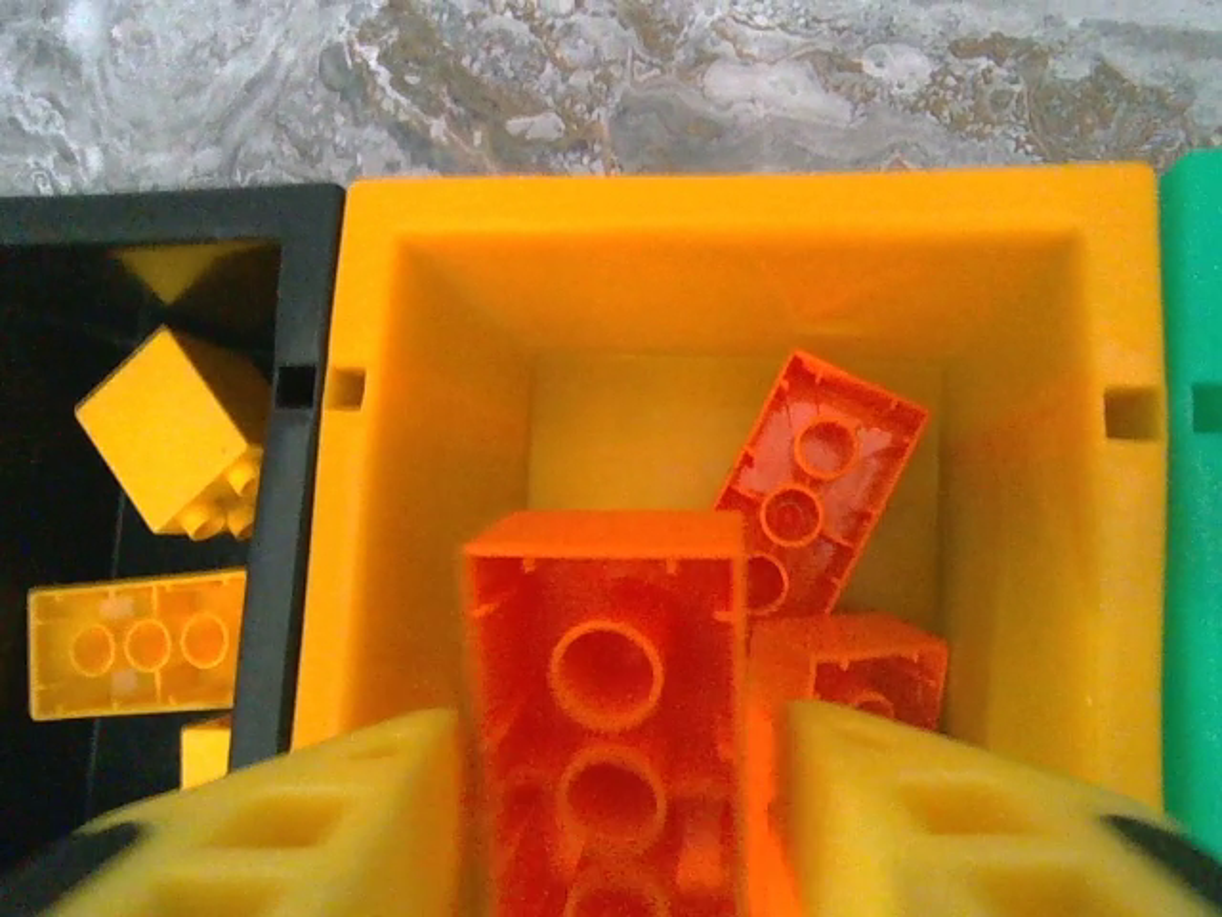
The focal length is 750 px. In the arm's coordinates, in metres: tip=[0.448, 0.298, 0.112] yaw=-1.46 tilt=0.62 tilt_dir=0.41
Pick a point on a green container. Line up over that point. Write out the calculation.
Green container: at (1194, 478)
Where the gripper would land: (694, 662)
Offset right in the image ≈ 0.073 m
Offset up in the image ≈ 0.031 m
Image right, in the arm's axes = (cos(yaw), sin(yaw)) = (cos(-1.46), sin(-1.46)) = (0.111, -0.994)
Image up, in the arm's axes = (-sin(yaw), cos(yaw)) = (0.994, 0.111)
Move = offset right × image right + offset up × image up = 0.073 × (0.111, -0.994) + 0.031 × (0.994, 0.111) = (0.039, -0.069) m
New position = tip + move = (0.448, 0.298) + (0.039, -0.069) = (0.487, 0.229) m
Length of the move = √(0.039² + (-0.069)²) = 0.079 m
Lined up already (within 0.02 m)? 0.079 ≥ 0.02, so no
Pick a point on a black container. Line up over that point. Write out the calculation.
Black container: at (172, 214)
Where the gripper would land: (694, 662)
Offset right in the image ≈ -0.078 m
Offset up in the image ≈ 0.083 m
Image right, in the arm's axes = (cos(yaw), sin(yaw)) = (cos(-1.46), sin(-1.46)) = (0.111, -0.994)
Image up, in the arm's axes = (-sin(yaw), cos(yaw)) = (0.994, 0.111)
Move = offset right × image right + offset up × image up = -0.078 × (0.111, -0.994) + 0.083 × (0.994, 0.111) = (0.074, 0.087) m
New position = tip + move = (0.448, 0.298) + (0.074, 0.087) = (0.522, 0.385) m
Length of the move = √(0.074² + 0.087²) = 0.114 m
Lined up already (within 0.02 m)? 0.114 ≥ 0.02, so no
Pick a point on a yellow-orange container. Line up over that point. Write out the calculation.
Yellow-orange container: at (745, 201)
Where the gripper would land: (694, 662)
Offset right in the image ≈ 0.018 m
Offset up in the image ≈ 0.074 m
Image right, in the arm's axes = (cos(yaw), sin(yaw)) = (cos(-1.46), sin(-1.46)) = (0.111, -0.994)
Image up, in the arm's axes = (-sin(yaw), cos(yaw)) = (0.994, 0.111)
Move = offset right × image right + offset up × image up = 0.018 × (0.111, -0.994) + 0.074 × (0.994, 0.111) = (0.076, -0.010) m
New position = tip + move = (0.448, 0.298) + (0.076, -0.010) = (0.524, 0.288) m
Length of the move = √(0.076² + (-0.010)²) = 0.077 m
Lined up already (within 0.02 m)? 0.077 ≥ 0.02, so no
